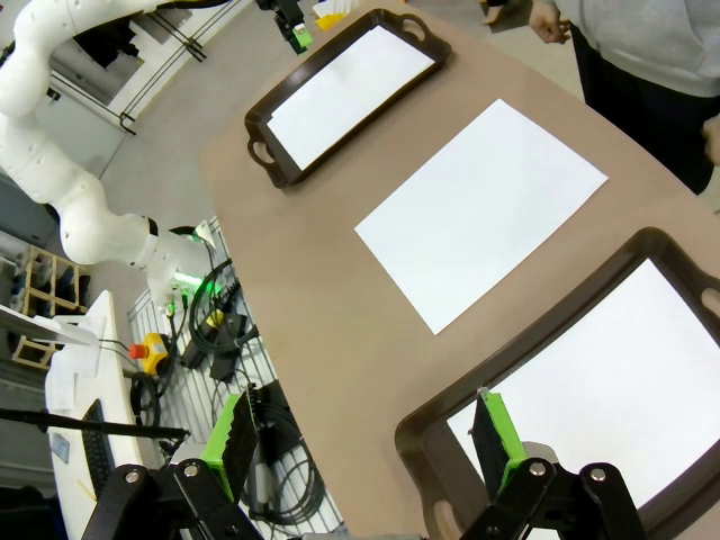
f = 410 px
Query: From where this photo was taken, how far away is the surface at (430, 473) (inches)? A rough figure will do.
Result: The surface at (430, 473) sits about 17 inches away.
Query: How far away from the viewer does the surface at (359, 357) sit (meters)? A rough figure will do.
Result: The camera is 0.53 meters from the surface at (359, 357).
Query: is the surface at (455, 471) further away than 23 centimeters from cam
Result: yes
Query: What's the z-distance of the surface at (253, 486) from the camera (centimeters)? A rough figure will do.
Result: About 65 centimeters.
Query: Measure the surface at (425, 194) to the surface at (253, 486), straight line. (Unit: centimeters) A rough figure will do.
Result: roughly 57 centimeters
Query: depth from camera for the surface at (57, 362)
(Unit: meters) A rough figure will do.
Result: 1.14 meters, roughly.
